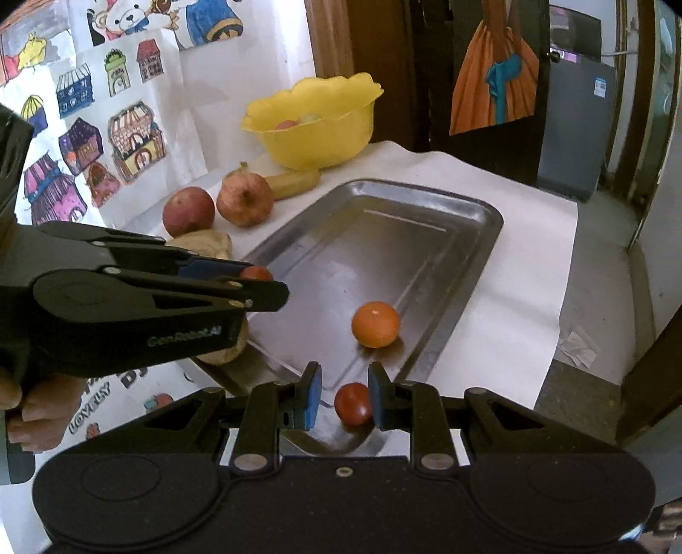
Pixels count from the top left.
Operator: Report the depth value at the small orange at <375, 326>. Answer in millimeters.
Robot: About 213 millimeters.
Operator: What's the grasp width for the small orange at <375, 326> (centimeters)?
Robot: About 3.3 centimeters.
